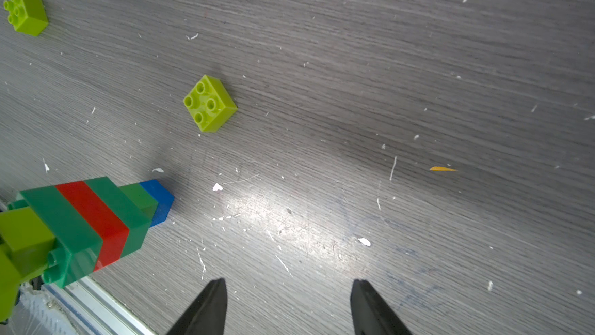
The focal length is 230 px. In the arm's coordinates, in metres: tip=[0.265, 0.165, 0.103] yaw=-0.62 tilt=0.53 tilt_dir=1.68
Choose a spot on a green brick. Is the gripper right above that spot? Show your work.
Green brick: at (79, 242)
Where the gripper would land: (338, 219)
Offset right in the image ~ -0.160 m
Offset up in the image ~ -0.007 m
Image right, in the arm's axes = (cos(yaw), sin(yaw)) = (cos(-0.62), sin(-0.62)) = (0.814, -0.581)
Image up, in the arm's axes = (-sin(yaw), cos(yaw)) = (0.581, 0.814)
Move = offset right * image right + offset up * image up = -0.160 * (0.814, -0.581) + (-0.007) * (0.581, 0.814) = (-0.134, 0.087) m
Target = tip + move = (0.265, 0.165) + (-0.134, 0.087) = (0.131, 0.252) m
Length of the move = sqrt((-0.134)**2 + 0.087**2) = 0.160 m
Lined up (within 0.02 m)? 0.160 >= 0.02, so no
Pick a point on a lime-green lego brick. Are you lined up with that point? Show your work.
Lime-green lego brick: at (208, 102)
Where the gripper would land: (338, 219)
Offset right in the image ~ -0.105 m
Offset up in the image ~ 0.088 m
Image right, in the arm's axes = (cos(yaw), sin(yaw)) = (cos(-0.62), sin(-0.62)) = (0.814, -0.581)
Image up, in the arm's axes = (-sin(yaw), cos(yaw)) = (0.581, 0.814)
Move = offset right * image right + offset up * image up = -0.105 * (0.814, -0.581) + 0.088 * (0.581, 0.814) = (-0.034, 0.133) m
Target = tip + move = (0.265, 0.165) + (-0.034, 0.133) = (0.231, 0.298) m
Length of the move = sqrt((-0.034)**2 + 0.133**2) = 0.137 m
Lined up (within 0.02 m)? 0.137 >= 0.02, so no
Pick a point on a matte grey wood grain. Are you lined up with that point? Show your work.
Matte grey wood grain: at (462, 68)
Where the gripper would land: (338, 219)
Offset right in the image ~ 0.077 m
Offset up in the image ~ 0.102 m
Image right, in the arm's axes = (cos(yaw), sin(yaw)) = (cos(-0.62), sin(-0.62)) = (0.814, -0.581)
Image up, in the arm's axes = (-sin(yaw), cos(yaw)) = (0.581, 0.814)
Move = offset right * image right + offset up * image up = 0.077 * (0.814, -0.581) + 0.102 * (0.581, 0.814) = (0.122, 0.038) m
Target = tip + move = (0.265, 0.165) + (0.122, 0.038) = (0.387, 0.203) m
Length of the move = sqrt(0.122**2 + 0.038**2) = 0.128 m
Lined up (within 0.02 m)? 0.128 >= 0.02, so no
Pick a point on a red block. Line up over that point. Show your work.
Red block: at (77, 191)
Where the gripper would land: (338, 219)
Offset right in the image ~ -0.194 m
Offset up in the image ~ 0.020 m
Image right, in the arm's axes = (cos(yaw), sin(yaw)) = (cos(-0.62), sin(-0.62)) = (0.814, -0.581)
Image up, in the arm's axes = (-sin(yaw), cos(yaw)) = (0.581, 0.814)
Move = offset right * image right + offset up * image up = -0.194 * (0.814, -0.581) + 0.020 * (0.581, 0.814) = (-0.146, 0.129) m
Target = tip + move = (0.265, 0.165) + (-0.146, 0.129) = (0.119, 0.294) m
Length of the move = sqrt((-0.146)**2 + 0.129**2) = 0.195 m
Lined up before the move (within 0.02 m)? 0.195 >= 0.02, so no
